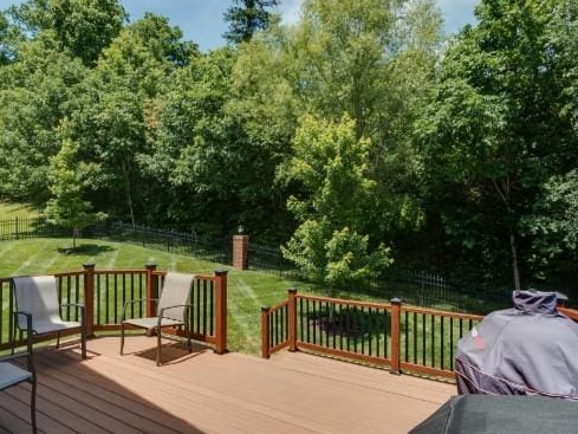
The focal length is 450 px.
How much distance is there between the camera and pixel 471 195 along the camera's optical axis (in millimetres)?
15964

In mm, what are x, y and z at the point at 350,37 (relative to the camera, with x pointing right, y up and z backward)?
(1800, 5289, -13390)

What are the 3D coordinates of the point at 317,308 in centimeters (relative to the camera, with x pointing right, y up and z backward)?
(70, -227, -1141)

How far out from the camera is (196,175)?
15.8m

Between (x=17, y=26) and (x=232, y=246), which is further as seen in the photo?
(x=17, y=26)

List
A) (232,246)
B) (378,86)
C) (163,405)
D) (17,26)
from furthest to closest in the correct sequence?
1. (17,26)
2. (232,246)
3. (378,86)
4. (163,405)

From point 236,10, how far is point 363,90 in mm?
16202

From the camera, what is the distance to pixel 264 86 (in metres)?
15.0

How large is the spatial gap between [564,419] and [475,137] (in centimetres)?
1221

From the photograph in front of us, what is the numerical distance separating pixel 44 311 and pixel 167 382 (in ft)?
5.65

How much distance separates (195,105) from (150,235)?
5366 mm

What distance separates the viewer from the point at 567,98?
13.4 meters

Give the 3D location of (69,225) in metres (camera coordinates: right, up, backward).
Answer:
(-7.80, -0.29, -15.82)

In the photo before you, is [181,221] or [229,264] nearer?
[229,264]

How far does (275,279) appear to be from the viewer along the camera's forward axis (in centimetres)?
1328

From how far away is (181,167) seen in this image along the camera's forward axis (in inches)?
631

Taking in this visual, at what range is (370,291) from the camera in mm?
13262

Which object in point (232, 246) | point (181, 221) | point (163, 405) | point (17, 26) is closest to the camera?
point (163, 405)

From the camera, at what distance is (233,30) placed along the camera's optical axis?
26742 mm

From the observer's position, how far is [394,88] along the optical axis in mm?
13644

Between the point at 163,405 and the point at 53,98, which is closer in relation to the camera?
the point at 163,405

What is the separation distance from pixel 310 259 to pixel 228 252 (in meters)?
5.69

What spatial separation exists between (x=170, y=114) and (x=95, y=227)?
5753 millimetres
